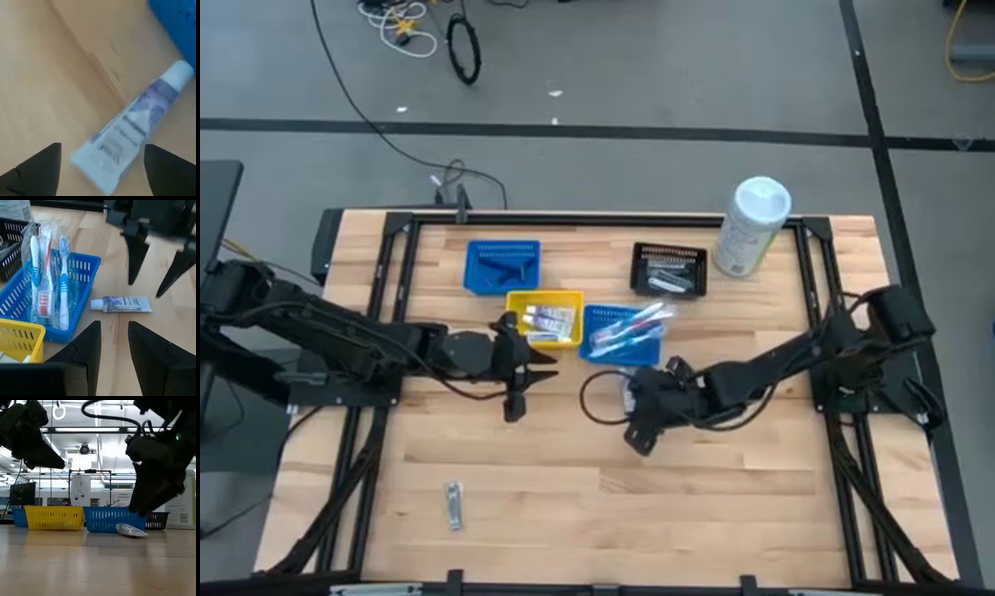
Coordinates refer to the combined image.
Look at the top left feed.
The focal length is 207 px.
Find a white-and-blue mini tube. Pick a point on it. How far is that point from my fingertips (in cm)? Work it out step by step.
Where the fingertips would meet: at (107, 151), depth ≈ 10.9 cm
White-and-blue mini tube: at (132, 129), depth ≈ 13.3 cm
Forward = object depth − fingertip depth = 13.3 − 10.9 = 2.4 cm
Right of the fingertips ≈ 1.9 cm
Down from the fingertips ≈ -1.0 cm
Straight-line distance = √(forward² + right² + down²) = √(2.4² + 1.9² + (-1.0)²) = 3.2 cm
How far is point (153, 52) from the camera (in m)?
0.161
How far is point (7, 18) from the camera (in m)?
0.182
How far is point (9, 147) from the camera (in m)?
0.156
